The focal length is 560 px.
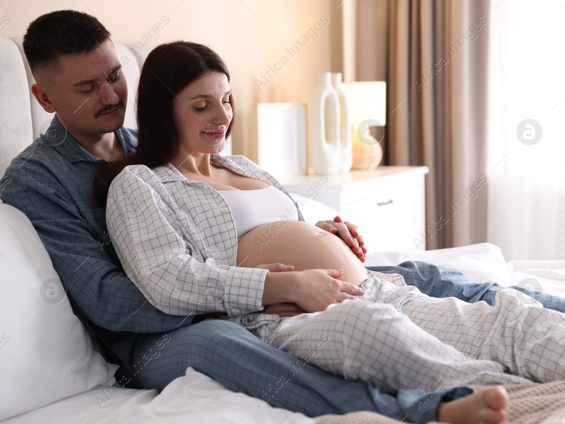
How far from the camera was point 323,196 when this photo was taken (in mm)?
2419

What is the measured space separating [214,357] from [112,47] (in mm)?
893

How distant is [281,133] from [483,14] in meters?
1.28

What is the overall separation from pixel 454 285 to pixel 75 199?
94 centimetres

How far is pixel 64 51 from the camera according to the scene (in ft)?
4.54

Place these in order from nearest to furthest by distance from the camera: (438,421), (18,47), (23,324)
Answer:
1. (438,421)
2. (23,324)
3. (18,47)

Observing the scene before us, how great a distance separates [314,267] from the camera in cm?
132

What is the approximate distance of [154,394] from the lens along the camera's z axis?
1117mm

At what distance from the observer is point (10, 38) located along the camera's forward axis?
1602mm

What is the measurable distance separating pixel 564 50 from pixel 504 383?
2350 mm

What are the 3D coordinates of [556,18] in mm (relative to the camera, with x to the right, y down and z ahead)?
(1358, -955, 2760)

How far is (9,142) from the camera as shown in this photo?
5.01 feet

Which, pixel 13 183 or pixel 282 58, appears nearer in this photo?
pixel 13 183

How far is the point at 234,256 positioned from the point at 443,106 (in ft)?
7.32

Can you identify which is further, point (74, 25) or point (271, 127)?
point (271, 127)

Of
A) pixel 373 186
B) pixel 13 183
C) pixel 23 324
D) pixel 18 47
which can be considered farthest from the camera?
pixel 373 186

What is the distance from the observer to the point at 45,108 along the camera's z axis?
57.5 inches

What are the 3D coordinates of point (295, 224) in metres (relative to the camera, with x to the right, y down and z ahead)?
(0.03, 0.03, 1.40)

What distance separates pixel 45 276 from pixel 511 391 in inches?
35.4

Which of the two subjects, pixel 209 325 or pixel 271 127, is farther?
pixel 271 127

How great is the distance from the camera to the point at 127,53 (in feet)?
6.26

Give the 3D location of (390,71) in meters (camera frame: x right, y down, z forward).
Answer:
(0.63, -0.83, 3.30)

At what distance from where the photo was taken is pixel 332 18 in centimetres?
324
